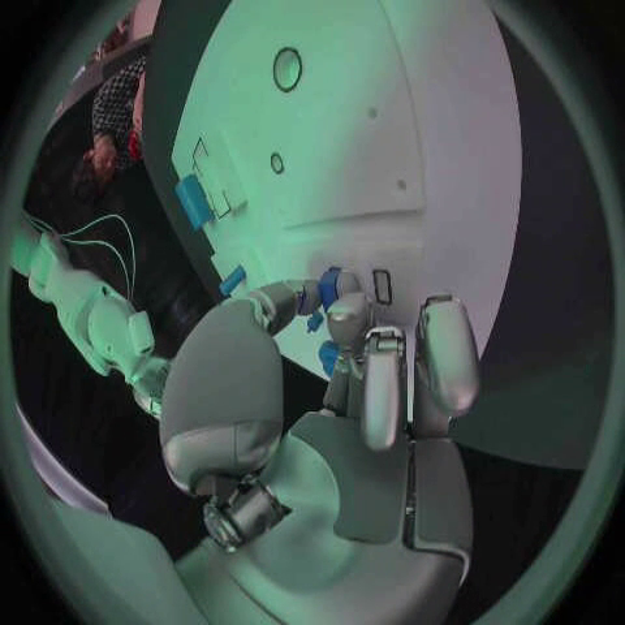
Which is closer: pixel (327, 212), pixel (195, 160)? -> pixel (327, 212)
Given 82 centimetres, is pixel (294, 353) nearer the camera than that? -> yes
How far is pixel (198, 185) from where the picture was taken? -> roughly 18.5 centimetres
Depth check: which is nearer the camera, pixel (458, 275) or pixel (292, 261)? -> pixel (458, 275)
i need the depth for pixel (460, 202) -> roughly 6.4 centimetres
